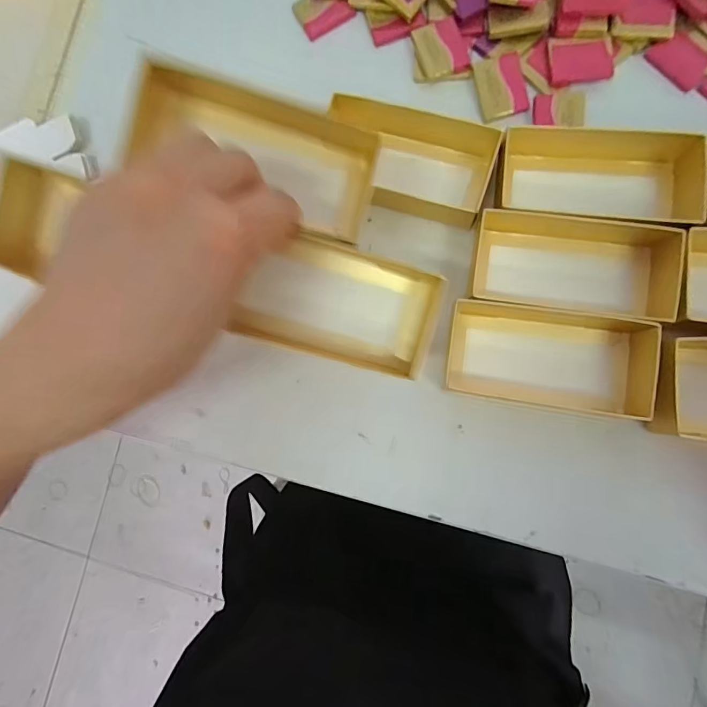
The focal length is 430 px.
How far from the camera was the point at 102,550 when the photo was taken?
1.048 metres

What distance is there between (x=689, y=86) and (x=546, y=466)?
0.268 metres

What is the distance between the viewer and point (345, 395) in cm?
29.1

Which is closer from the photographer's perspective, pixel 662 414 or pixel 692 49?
pixel 662 414

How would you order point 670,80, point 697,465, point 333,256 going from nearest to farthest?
point 333,256, point 697,465, point 670,80

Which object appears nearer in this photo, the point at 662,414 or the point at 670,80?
the point at 662,414

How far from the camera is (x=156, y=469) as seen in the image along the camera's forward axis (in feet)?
3.449

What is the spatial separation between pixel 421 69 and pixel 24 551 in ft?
4.338

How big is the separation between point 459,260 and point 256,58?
0.288 m

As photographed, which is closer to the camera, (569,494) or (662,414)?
(662,414)

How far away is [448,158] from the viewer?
29.2cm

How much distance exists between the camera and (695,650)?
2.836 ft

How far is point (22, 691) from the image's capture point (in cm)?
99.6

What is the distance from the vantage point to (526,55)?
0.296 meters

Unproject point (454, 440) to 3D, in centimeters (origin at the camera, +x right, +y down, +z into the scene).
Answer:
(6.6, 5.6, 27.8)

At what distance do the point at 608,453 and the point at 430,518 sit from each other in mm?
118

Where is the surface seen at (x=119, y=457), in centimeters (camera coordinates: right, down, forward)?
(-57.7, 25.6, 105.9)

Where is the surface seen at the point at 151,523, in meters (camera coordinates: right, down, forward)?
(-0.489, 0.412, 1.041)

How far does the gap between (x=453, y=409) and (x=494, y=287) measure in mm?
86

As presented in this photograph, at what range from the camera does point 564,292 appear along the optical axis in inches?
10.95

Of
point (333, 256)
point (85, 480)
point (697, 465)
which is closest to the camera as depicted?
point (333, 256)

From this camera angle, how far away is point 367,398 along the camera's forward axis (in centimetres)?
28.8

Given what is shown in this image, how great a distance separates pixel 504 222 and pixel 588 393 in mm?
124
